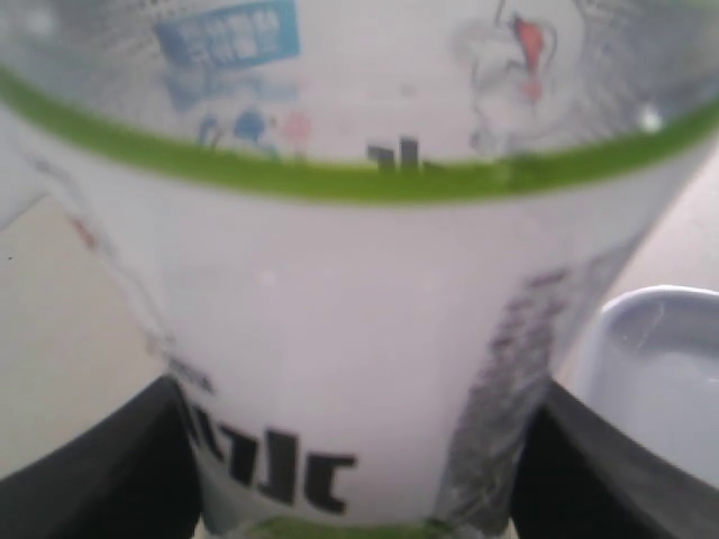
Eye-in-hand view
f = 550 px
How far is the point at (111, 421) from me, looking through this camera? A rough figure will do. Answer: 9 centimetres
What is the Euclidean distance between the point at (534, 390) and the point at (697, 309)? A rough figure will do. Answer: 12 centimetres
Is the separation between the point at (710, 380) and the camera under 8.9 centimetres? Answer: no
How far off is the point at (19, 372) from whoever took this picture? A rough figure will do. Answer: 25 centimetres
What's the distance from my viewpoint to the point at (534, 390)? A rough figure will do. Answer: 10 centimetres
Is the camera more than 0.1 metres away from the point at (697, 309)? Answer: yes
